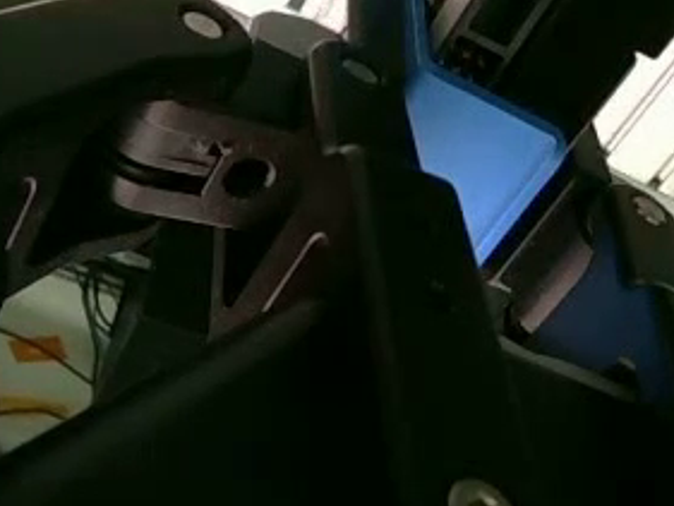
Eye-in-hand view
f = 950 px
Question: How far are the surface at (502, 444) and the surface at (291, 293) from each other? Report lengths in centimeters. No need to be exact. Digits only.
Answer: 3

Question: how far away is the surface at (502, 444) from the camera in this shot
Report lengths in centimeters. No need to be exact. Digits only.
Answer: 8

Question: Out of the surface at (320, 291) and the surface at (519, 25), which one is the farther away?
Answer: surface at (519, 25)

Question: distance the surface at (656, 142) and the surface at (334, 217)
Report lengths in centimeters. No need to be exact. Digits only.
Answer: 48

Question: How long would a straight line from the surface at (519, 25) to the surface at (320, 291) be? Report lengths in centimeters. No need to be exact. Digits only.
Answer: 6

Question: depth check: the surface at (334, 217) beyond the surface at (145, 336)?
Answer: Nope.

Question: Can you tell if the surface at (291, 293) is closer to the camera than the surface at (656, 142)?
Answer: Yep.

